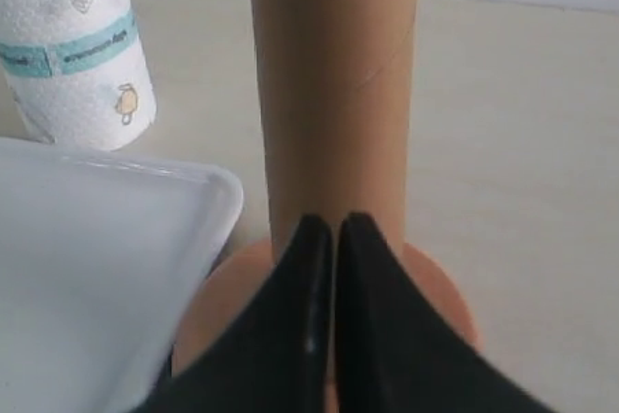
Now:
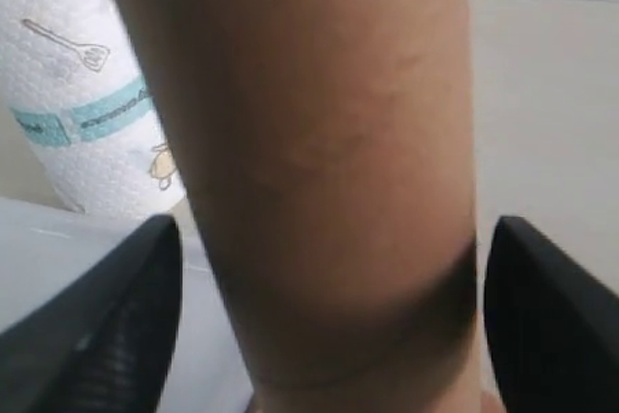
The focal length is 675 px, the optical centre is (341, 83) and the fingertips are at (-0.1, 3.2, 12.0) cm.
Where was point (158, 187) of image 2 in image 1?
[121, 121]
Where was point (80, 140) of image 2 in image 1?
[61, 73]
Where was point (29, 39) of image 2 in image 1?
out of view
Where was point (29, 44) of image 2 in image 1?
out of view
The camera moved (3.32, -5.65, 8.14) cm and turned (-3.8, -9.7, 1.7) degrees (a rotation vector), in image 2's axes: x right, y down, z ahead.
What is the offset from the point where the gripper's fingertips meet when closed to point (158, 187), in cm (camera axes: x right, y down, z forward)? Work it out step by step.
Same point in image 1: (121, 121)
Lens distortion: small
Without the rotation = (121, 121) rotated by (3.8, 9.7, -1.7) degrees = (243, 80)
Parallax in y = 80 - 187 = -107 px
Pixels from centre = 80 - 83 = -3 px
Depth = (focal length * move down - pixels from centre * move ahead) / parallax = (675 * (-5.65) - (-3) * 8.14) / (-107) = (-3813.75 - (-24.42)) / (-107) = -3789.33 / (-107) = 35.4 cm
Right of the camera = (x - centre x) * depth / focal length = (158 - 341) * 35.4 / 675 = -9.6 cm
Down from the camera = (y - centre y) * depth / focal length = (187 - 83) * 35.4 / 675 = 5.5 cm
From the fingertips = (right, down, depth) - fingertips = (-9.6, 5.5, 35.4) - (-0.1, 3.2, 12.0) = (-9.5, 2.3, 23.4) cm
Would closing now pinch that exact spot? no
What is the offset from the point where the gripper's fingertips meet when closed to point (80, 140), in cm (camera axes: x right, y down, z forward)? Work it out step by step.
Same point in image 1: (61, 73)
Lens distortion: small
Without the rotation = (61, 73) rotated by (3.8, 9.7, -1.7) degrees = (186, 36)
Parallax in x = 186 - 80 = 106 px
Pixels from centre = 186 - 341 = -155 px
Depth = (focal length * move right - pixels from centre * move ahead) / parallax = (675 * 3.32 - (-155) * 8.14) / 106 = (2241 - (-1261.7)) / 106 = 3502.7 / 106 = 33.0 cm
Right of the camera = (x - centre x) * depth / focal length = (80 - 341) * 33.0 / 675 = -12.8 cm
Down from the camera = (y - centre y) * depth / focal length = (140 - 83) * 33.0 / 675 = 2.8 cm
From the fingertips = (right, down, depth) - fingertips = (-12.8, 2.8, 33.0) - (-0.1, 3.2, 12.0) = (-12.7, -0.4, 21.0) cm
Would closing now pinch that exact spot? no
